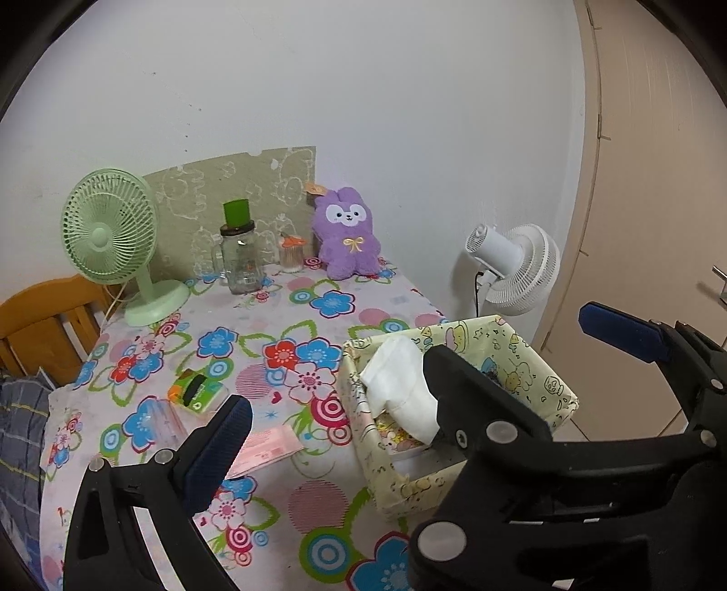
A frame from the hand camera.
the folded white cloth at pixel (400, 391) observed depth - 22.6cm
camera depth of point (390, 344) - 25.3cm
foreground pick, the yellow cartoon-print fabric basket at pixel (536, 378) vs point (190, 350) - the yellow cartoon-print fabric basket at pixel (536, 378)
point (497, 308) depth value - 75.1cm
farther from viewpoint the purple plush bunny at pixel (348, 234) vs point (594, 396) - point (594, 396)
